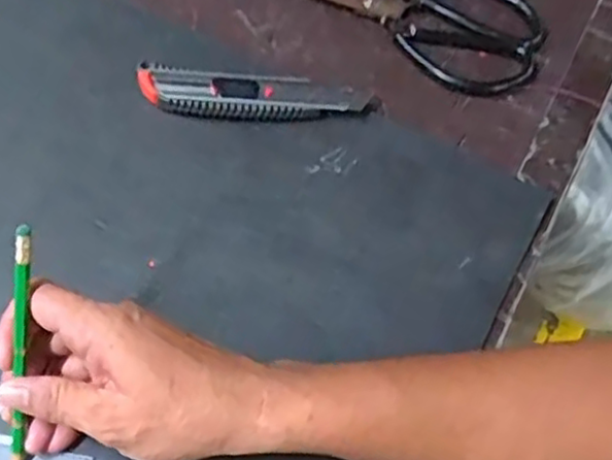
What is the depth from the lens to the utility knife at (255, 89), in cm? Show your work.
Edges: (137, 85), (375, 107)
Physical span parallel to the image plane ≈ 16.8 cm
Apparent span = √((375 − 137)² + (107 − 85)²) = 239 px
Focal length ≈ 720 px
Depth = focal length × physical span ÷ apparent span = 720 × 16.8 ÷ 239 = 50.6 cm
